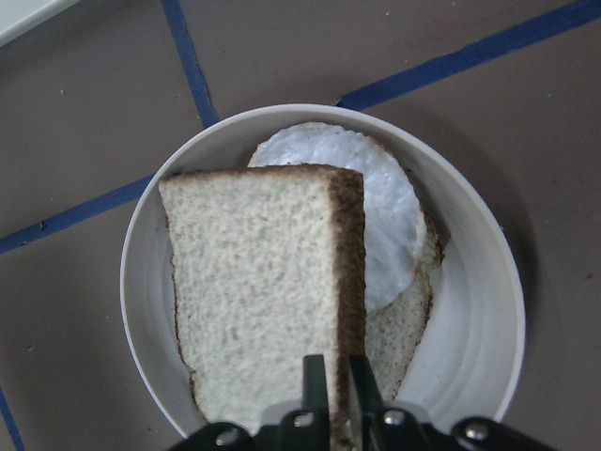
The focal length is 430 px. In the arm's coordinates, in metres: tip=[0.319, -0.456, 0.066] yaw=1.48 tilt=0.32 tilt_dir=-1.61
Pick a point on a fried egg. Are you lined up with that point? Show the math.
Fried egg: pixel (381, 208)
Going straight down, the gripper lands at: (340, 376)
Error right in the image ~ 0.010 m
Error up in the image ~ 0.063 m
Image right, in the arm's axes = (cos(yaw), sin(yaw)) = (cos(1.48), sin(1.48)) = (0.091, 0.996)
Image up, in the arm's axes = (-sin(yaw), cos(yaw)) = (-0.996, 0.091)
Move = error right * image right + error up * image up = 0.010 * (0.091, 0.996) + 0.063 * (-0.996, 0.091) = (-0.062, 0.016) m
Goal = tip + move = (0.319, -0.456) + (-0.062, 0.016) = (0.257, -0.440) m
Length of the move = sqrt((-0.062)**2 + 0.016**2) = 0.064 m
Lined up (within 0.02 m)? 0.064 >= 0.02, so no
